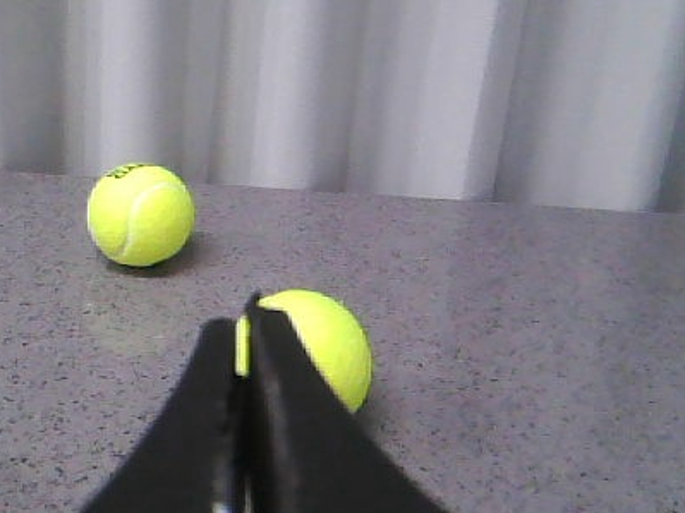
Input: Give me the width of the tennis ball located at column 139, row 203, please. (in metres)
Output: About 0.066 metres across.
